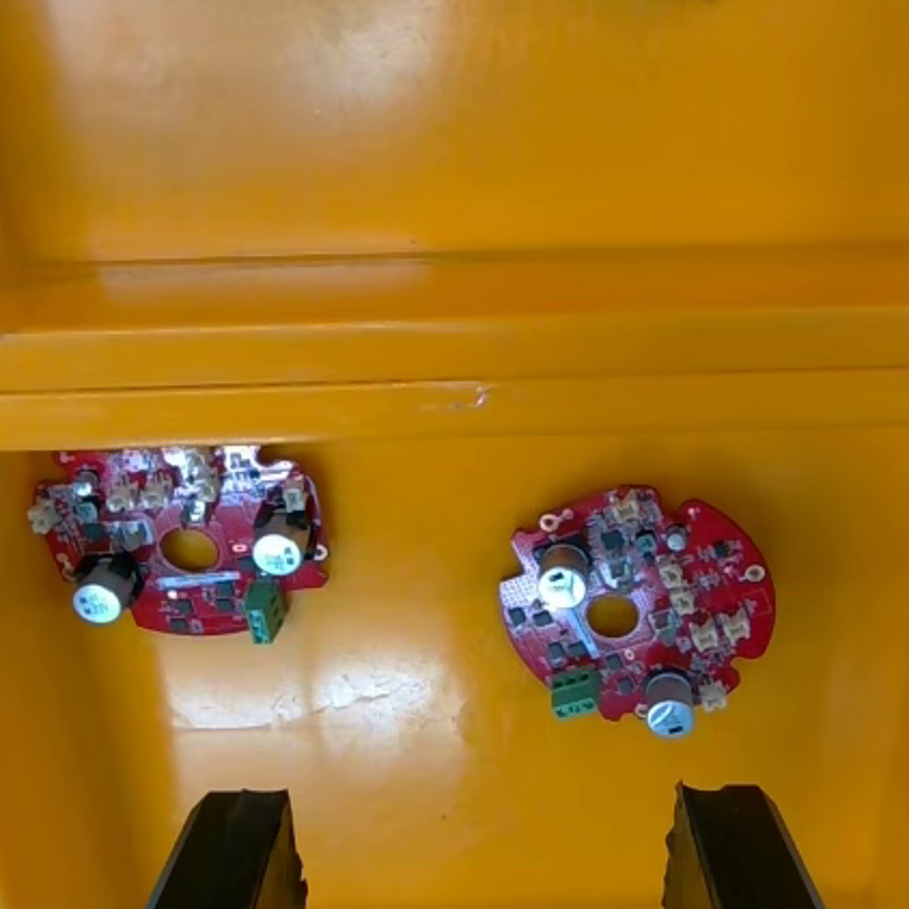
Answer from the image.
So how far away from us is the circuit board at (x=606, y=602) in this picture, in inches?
11.5
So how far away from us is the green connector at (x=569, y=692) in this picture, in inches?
11.6
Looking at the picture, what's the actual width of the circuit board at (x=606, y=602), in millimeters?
91
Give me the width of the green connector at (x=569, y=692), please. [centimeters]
1.6
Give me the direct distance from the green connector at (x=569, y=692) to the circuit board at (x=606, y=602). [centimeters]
3.4
